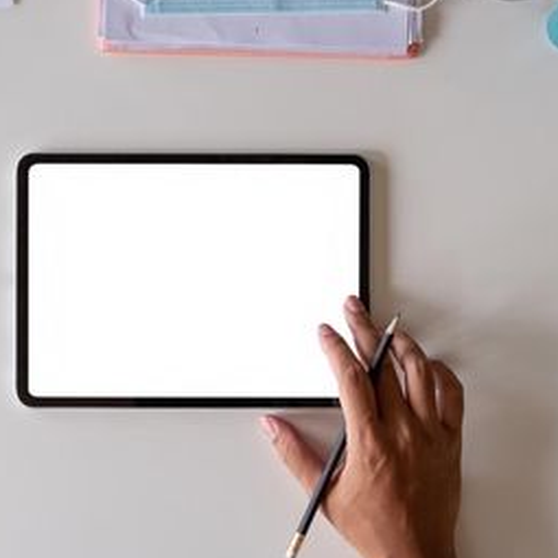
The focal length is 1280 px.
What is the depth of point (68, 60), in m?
0.891
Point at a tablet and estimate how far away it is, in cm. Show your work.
Pixel: (187, 276)
Edges: (20, 298), (366, 254)
Span in pixels = sqrt((366 - 20)**2 + (298 - 254)**2) = 349 px
Actual span ~ 23.9 cm
Distance = focal length * actual span / span in pixels = 1280 * 23.9 / 349 = 87.7 cm
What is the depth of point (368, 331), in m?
0.865
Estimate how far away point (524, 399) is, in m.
0.888
